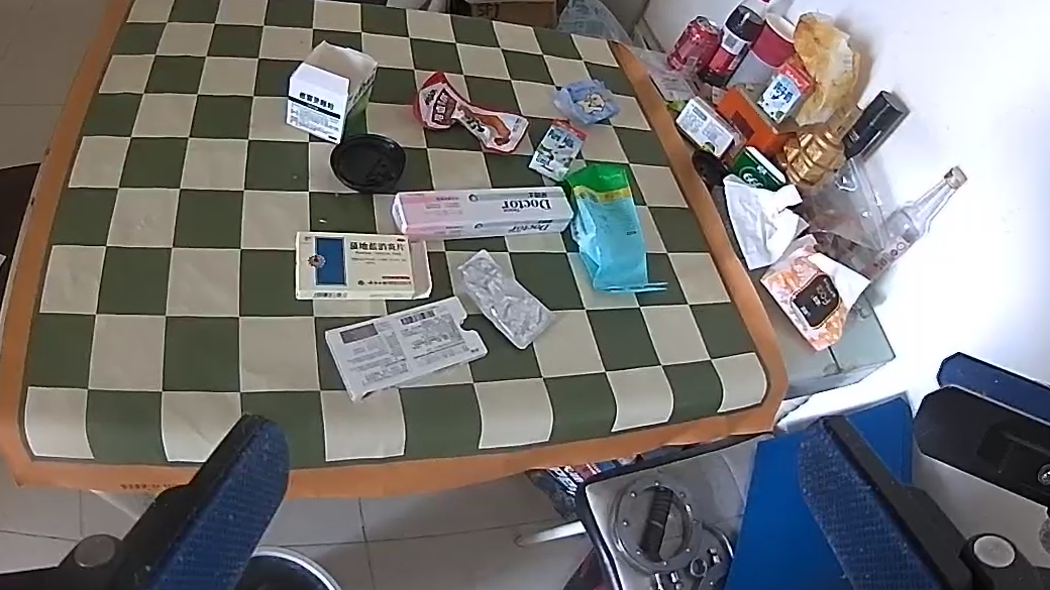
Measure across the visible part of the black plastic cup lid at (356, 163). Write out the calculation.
Physical span ≈ 8.9 cm
Edges: (330, 163), (405, 163)
Span in pixels = 405 − 330 = 75 px
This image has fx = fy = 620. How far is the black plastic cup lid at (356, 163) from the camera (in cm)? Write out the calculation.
Distance = focal length × physical span / span in pixels = 620 × 8.9 / 75 = 73.6 cm
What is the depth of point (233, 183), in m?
0.635
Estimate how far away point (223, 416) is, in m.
0.485
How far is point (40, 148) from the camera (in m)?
1.277
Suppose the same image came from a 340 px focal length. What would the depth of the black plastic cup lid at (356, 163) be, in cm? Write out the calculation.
Distance = focal length × physical span / span in pixels = 340 × 8.9 / 75 = 40.3 cm
